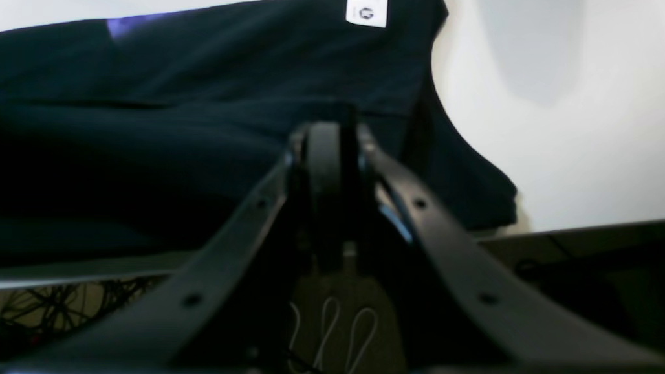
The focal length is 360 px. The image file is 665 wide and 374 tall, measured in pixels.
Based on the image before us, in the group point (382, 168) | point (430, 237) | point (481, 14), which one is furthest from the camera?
point (481, 14)

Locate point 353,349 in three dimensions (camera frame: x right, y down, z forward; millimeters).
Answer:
(54, 409, 903)

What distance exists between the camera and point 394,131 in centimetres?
24.9

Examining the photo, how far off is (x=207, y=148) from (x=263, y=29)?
4.53 inches

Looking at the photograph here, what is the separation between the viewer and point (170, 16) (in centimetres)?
30.0

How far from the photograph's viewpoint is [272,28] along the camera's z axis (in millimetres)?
284

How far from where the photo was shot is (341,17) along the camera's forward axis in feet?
0.933

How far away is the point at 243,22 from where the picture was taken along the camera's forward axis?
11.46 inches

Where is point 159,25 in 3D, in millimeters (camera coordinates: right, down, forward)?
(-145, -135, 297)

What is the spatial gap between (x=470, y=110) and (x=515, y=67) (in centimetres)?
5.5

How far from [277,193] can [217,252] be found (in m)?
0.024

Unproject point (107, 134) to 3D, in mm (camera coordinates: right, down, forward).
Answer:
(-153, -36, 244)

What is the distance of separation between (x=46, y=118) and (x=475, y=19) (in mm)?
334

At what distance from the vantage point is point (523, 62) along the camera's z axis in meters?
0.273

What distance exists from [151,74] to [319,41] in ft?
0.451

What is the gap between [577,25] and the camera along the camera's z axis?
281 millimetres

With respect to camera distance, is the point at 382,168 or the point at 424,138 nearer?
the point at 382,168

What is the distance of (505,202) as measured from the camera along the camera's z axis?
0.231 m

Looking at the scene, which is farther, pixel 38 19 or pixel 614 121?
pixel 38 19

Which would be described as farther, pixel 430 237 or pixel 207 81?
pixel 207 81

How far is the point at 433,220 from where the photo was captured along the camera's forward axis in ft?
0.248

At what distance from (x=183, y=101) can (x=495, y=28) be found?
10.13 inches

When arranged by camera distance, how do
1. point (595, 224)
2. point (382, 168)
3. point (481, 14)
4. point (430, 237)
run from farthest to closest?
1. point (481, 14)
2. point (595, 224)
3. point (382, 168)
4. point (430, 237)
